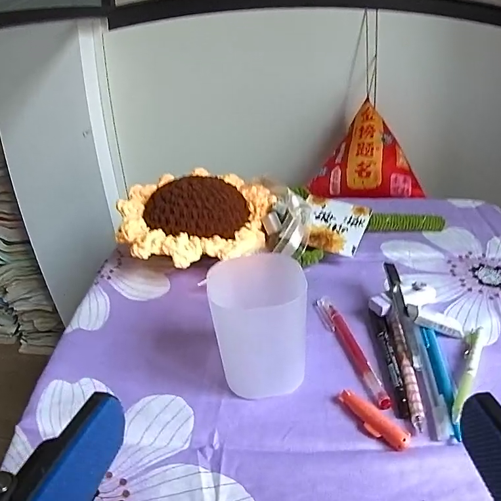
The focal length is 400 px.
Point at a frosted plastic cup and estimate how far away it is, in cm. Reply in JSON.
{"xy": [257, 295], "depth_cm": 31.6}
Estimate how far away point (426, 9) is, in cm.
62.3
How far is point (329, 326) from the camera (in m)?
0.384
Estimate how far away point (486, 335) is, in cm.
36.7
